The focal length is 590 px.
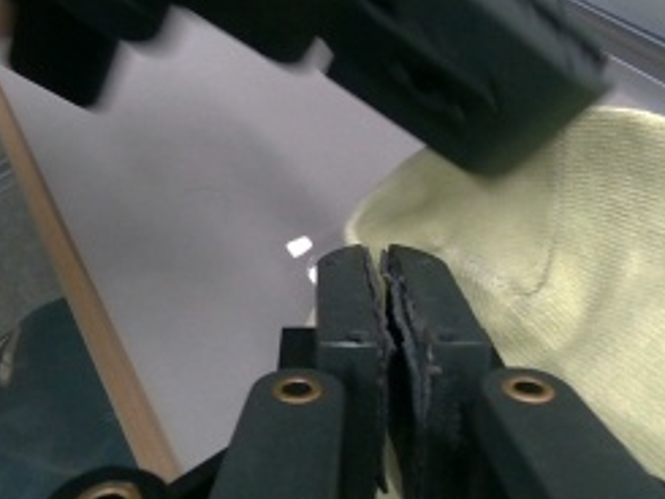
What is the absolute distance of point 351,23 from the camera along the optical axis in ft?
0.272

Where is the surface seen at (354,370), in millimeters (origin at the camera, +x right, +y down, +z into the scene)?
(3, 15, 73)

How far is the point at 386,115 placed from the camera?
3.89 inches

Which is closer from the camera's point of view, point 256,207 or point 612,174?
point 612,174

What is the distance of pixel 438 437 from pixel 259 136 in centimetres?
12.3

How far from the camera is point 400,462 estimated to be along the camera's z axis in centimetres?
8.1

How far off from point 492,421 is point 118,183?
140 millimetres

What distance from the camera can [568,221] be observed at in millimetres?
101

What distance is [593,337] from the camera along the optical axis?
0.093 meters

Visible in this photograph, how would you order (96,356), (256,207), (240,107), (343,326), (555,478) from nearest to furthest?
(555,478) < (343,326) < (96,356) < (256,207) < (240,107)

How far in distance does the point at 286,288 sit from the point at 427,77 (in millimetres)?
66

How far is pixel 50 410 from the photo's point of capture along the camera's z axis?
130 millimetres

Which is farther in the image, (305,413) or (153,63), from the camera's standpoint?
(153,63)

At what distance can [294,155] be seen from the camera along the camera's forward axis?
0.551ft

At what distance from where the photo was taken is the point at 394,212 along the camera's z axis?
0.344ft

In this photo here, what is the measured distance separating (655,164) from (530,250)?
0.022 m

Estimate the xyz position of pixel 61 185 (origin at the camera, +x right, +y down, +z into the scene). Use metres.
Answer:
(-0.081, -0.019, 0.175)

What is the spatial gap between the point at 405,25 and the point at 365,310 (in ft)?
0.136

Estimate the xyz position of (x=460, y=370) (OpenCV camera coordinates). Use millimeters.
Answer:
(15, 15, 71)

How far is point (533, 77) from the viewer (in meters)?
0.089

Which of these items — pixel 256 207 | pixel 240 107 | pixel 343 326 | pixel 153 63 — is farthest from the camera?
pixel 153 63

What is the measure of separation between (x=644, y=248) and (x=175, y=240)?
0.110 metres

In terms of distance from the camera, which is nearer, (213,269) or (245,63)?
(213,269)
